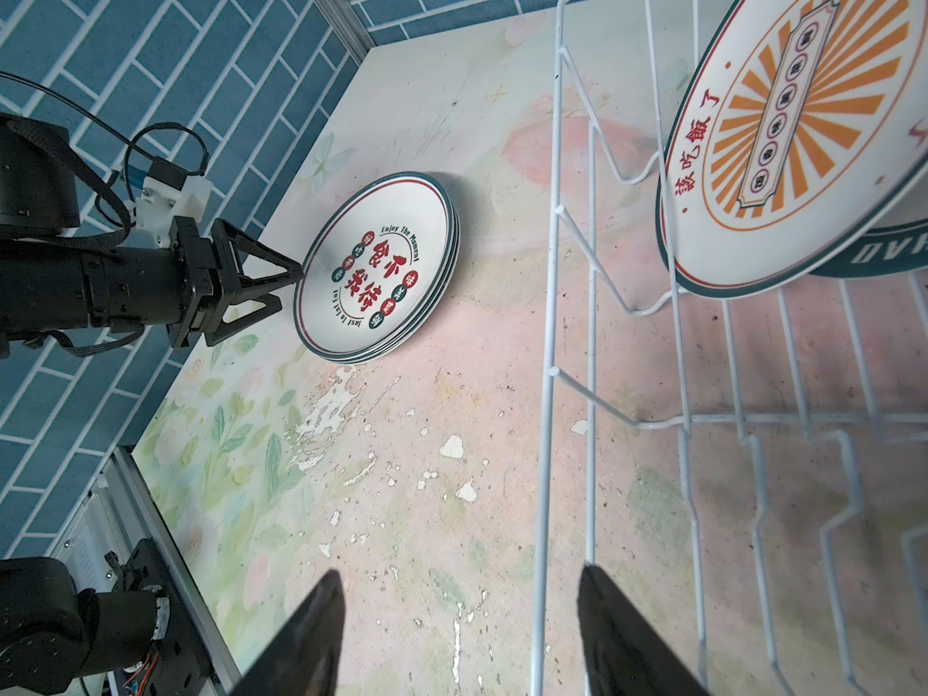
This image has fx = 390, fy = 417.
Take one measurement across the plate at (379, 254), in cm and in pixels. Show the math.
True span: about 20.0 cm
Opposite edges: (308, 348), (439, 185)
Span in the image = sqrt((439 - 308)^2 + (348 - 185)^2) = 209 px
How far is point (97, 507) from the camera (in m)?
0.557
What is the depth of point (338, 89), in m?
0.690
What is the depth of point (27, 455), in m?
0.519
